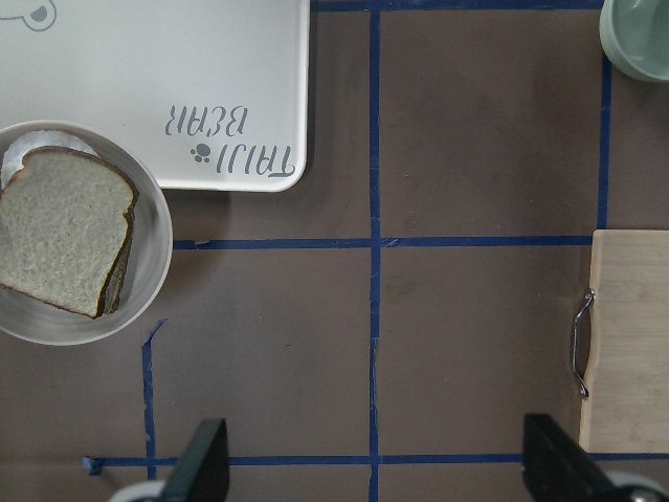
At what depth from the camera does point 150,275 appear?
450mm

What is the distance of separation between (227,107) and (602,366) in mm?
468

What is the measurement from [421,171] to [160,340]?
12.69 inches

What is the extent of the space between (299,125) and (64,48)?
0.248m

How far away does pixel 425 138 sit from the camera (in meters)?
0.495

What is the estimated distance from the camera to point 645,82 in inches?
19.20

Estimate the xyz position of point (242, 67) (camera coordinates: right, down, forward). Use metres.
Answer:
(-0.092, -0.183, 0.488)

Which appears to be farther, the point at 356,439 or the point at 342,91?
the point at 356,439

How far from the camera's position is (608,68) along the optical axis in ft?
1.597

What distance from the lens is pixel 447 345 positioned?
516 mm

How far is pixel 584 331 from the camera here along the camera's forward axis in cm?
51.2

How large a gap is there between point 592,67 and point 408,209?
23.1cm

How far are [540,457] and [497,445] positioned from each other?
440mm

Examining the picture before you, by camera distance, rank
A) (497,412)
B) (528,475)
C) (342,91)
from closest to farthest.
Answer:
(528,475)
(342,91)
(497,412)

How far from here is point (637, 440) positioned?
511 mm

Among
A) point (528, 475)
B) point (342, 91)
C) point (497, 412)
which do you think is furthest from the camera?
point (497, 412)

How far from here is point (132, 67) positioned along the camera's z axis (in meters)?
0.488

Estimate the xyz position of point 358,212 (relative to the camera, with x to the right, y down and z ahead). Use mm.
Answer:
(25, -40, 503)

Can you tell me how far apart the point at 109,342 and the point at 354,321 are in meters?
0.258

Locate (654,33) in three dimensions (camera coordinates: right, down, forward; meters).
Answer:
(0.314, -0.213, 0.472)

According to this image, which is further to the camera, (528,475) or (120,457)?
(120,457)

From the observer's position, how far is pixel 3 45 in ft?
1.599

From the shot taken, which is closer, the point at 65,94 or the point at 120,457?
the point at 65,94
